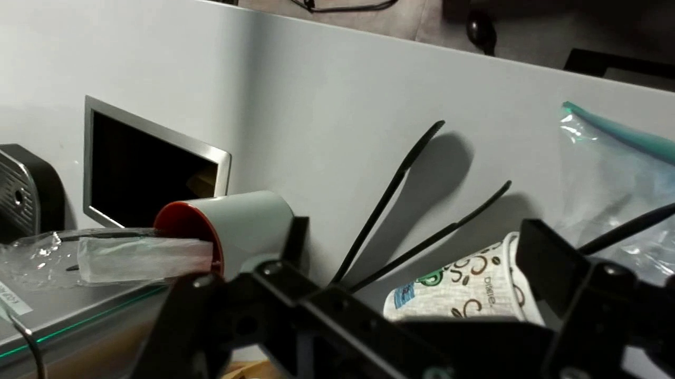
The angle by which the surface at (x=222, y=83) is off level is 0 deg.
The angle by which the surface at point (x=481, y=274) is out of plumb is 37 deg.
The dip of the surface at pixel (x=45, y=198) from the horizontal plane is 85 deg.
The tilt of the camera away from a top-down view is 32 deg.
